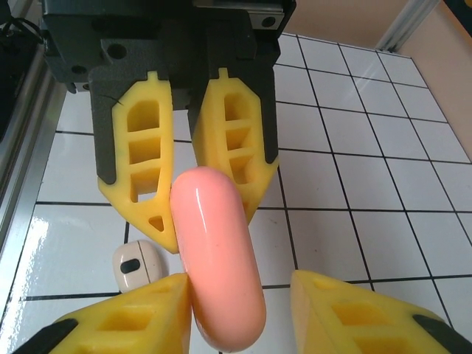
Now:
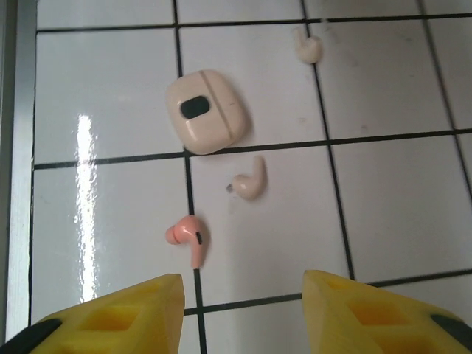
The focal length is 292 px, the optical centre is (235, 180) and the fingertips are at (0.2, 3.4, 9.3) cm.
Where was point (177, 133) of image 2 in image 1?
[116, 280]
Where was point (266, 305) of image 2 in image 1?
out of view
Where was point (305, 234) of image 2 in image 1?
out of view
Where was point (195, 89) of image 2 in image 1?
[133, 254]
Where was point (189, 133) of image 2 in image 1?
[124, 282]
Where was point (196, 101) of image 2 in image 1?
[132, 262]
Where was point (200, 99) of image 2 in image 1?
[134, 260]
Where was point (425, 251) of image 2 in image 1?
out of view
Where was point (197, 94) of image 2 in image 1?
[133, 257]
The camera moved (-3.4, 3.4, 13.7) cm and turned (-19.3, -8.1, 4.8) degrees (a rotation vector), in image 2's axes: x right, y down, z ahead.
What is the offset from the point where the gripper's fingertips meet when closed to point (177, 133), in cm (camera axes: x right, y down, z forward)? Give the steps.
Match in image 1: (116, 280)
Lens distortion: small
Corrected for the turn = (116, 280) rotated by (19.3, 8.1, -4.8) degrees = (171, 183)
Parallax in y = 183 - 133 = 50 px
Pixels from centre = 183 - 180 = 3 px
Depth = (focal length * move down - pixels from centre * move ahead) / parallax = (292 * 3.4 - 3 * 13.7) / 50 = (992.8 - 41.1) / 50 = 951.7 / 50 = 19.0 cm
Right of the camera = (x - centre x) * depth / focal length = (177 - 235) * 19.0 / 292 = -3.8 cm
Down from the camera = (y - centre y) * depth / focal length = (133 - 180) * 19.0 / 292 = -3.1 cm
Offset = (right, down, depth) - fingertips = (-3.8, -3.1, 19.0) - (0.2, 3.4, 9.3) = (-4.0, -6.5, 9.7) cm
Between the fingers? no
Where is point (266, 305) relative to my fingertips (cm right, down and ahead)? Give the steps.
Match in image 1: out of view, so can't triangulate
Depth by eye: about 18.2 cm
Right of the camera = (x - centre x) * depth / focal length = (266 - 235) * 18.2 / 292 = 1.9 cm
Down from the camera = (y - centre y) * depth / focal length = (305 - 180) * 18.2 / 292 = 7.8 cm
Offset = (right, down, depth) - fingertips = (1.9, 7.8, 18.2) - (0.2, 3.4, 9.3) = (1.7, 4.4, 8.9) cm
Between the fingers? no
